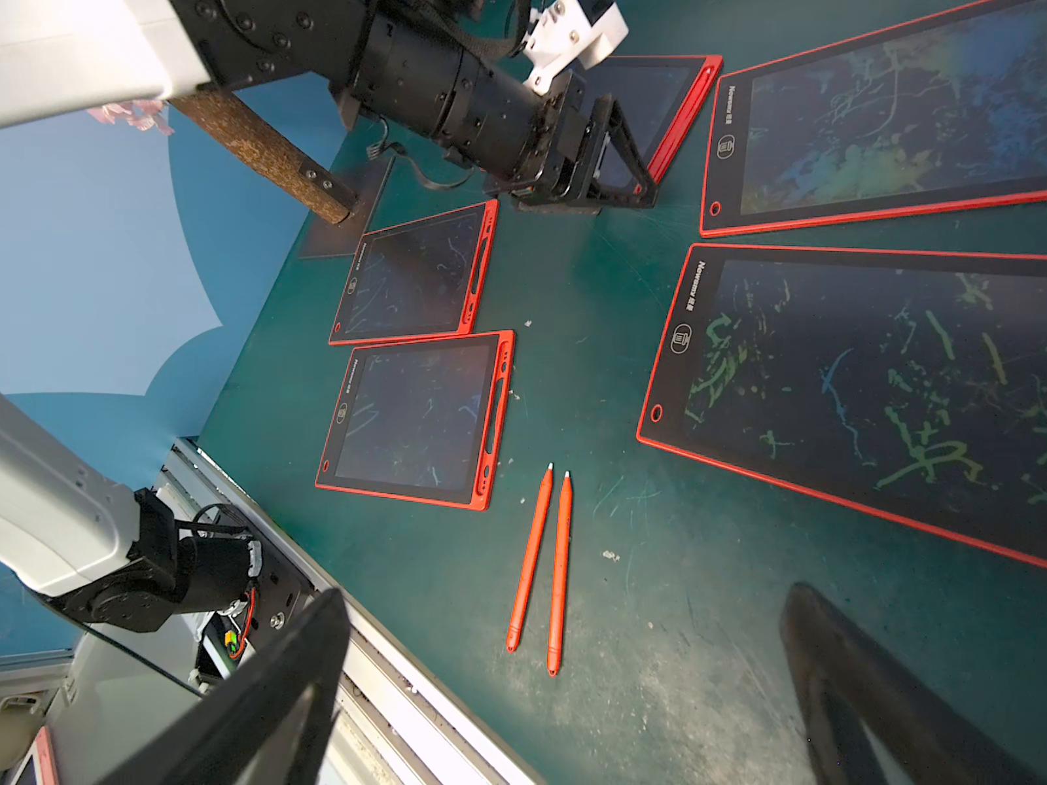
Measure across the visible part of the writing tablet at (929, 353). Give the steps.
Actual size: about 14.4 cm
Endpoints: (883, 517), (958, 255)
Apparent size = sqrt((958 - 883)^2 + (517 - 255)^2) = 273 px
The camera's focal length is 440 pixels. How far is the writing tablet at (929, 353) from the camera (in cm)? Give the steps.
Distance from the camera = focal length * actual size / apparent size = 440 * 14.4 / 273 = 23.2 cm
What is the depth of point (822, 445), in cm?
25.0
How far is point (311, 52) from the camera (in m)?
0.222
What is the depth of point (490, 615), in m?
0.319
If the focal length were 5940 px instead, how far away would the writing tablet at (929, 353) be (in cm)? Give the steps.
Distance from the camera = focal length * actual size / apparent size = 5940 * 14.4 / 273 = 313.3 cm
